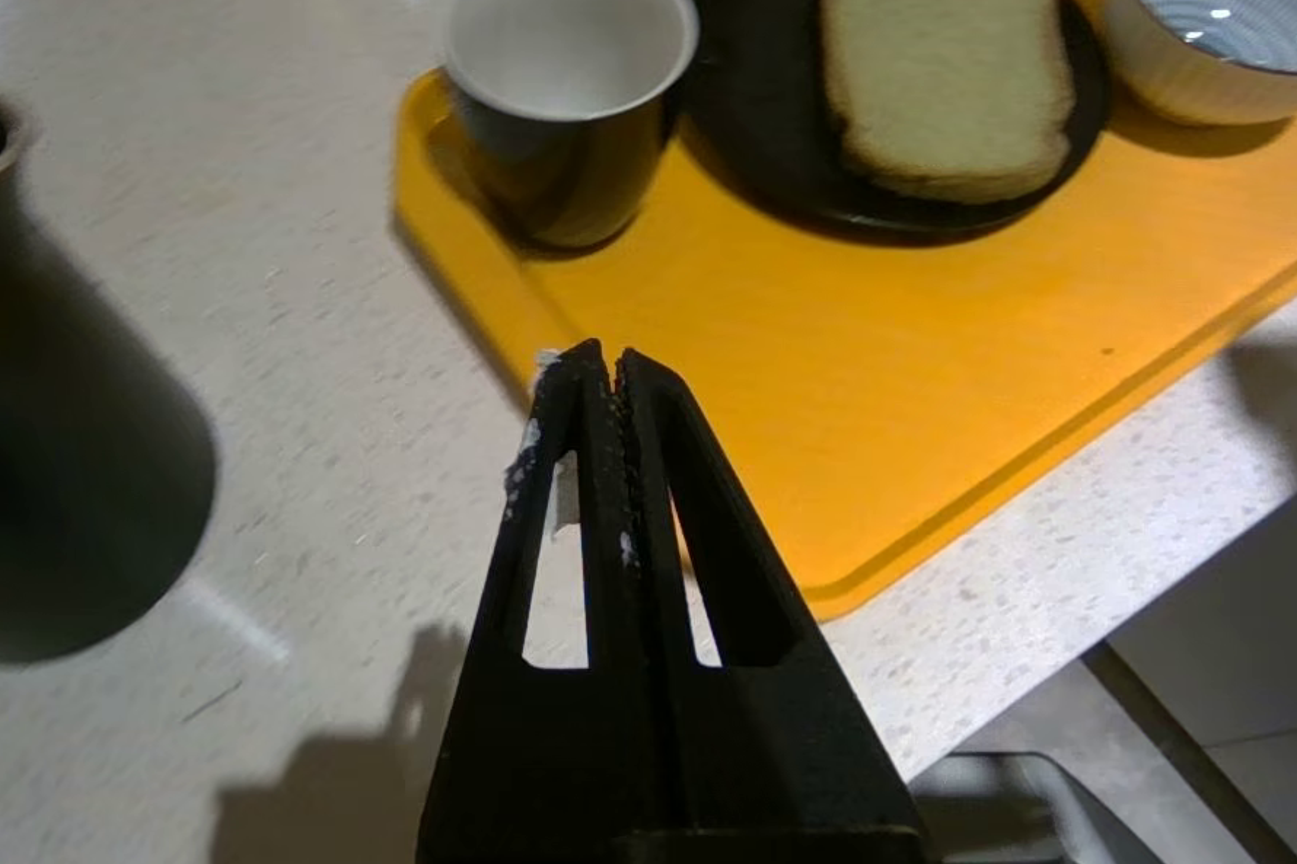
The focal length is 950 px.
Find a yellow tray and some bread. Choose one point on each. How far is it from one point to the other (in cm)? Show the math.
Yellow tray: pixel (901, 372), depth ≈ 38.1 cm
Bread: pixel (946, 69), depth ≈ 42.3 cm
Gap in the image plane ≈ 14.4 cm
Depth gap = 42.3 - 38.1 = 4.2 cm
Total distance = sqrt(gap in the image plane^2 + depth gap^2) = sqrt(14.4^2 + 4.2^2) = 15.0 cm
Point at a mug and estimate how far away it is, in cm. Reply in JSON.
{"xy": [570, 18], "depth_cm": 37.2}
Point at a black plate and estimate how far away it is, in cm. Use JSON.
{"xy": [764, 120], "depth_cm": 43.2}
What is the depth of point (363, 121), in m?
0.446
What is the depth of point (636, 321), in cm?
39.4
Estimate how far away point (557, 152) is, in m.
0.337
